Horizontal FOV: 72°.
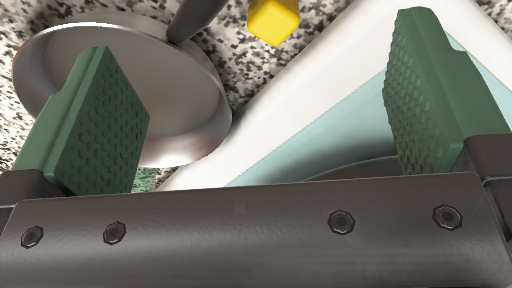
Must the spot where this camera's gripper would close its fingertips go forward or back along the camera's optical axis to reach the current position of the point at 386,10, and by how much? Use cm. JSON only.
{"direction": "forward", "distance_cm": 10.0}

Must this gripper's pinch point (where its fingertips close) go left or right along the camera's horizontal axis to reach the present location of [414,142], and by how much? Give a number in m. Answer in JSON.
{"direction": "right", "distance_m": 0.046}

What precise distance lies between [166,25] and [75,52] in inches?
3.40

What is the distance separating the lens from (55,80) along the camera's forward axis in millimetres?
319

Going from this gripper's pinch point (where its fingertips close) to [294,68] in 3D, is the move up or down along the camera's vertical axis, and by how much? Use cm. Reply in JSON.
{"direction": "up", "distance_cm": 3.4}

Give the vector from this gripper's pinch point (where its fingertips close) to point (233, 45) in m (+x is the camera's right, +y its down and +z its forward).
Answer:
(-0.018, -0.055, 0.161)

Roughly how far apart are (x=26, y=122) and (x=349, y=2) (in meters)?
0.35

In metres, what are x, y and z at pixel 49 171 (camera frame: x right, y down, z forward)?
(-0.053, 0.007, 0.090)

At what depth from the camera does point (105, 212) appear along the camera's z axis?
72 mm

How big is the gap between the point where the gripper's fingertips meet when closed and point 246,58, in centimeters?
17.8

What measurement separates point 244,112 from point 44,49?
0.17m

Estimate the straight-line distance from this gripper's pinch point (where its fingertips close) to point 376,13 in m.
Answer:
0.14

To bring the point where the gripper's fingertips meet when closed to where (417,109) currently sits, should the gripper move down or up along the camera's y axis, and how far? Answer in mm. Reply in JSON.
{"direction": "down", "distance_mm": 17}

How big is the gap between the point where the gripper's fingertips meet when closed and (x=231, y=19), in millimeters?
158

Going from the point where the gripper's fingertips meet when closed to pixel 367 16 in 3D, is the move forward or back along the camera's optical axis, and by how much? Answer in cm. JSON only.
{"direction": "forward", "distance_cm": 10.7}

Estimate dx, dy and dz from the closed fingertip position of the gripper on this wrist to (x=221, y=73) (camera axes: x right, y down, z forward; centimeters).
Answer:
(-3.0, -3.7, 18.6)

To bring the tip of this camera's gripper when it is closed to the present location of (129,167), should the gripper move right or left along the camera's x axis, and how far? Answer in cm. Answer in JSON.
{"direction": "left", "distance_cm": 4.5}

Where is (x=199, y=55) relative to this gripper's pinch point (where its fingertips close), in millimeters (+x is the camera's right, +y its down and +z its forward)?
(-43, -42, 143)

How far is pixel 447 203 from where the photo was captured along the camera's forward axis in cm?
6.2

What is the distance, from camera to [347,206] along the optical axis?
0.06 meters
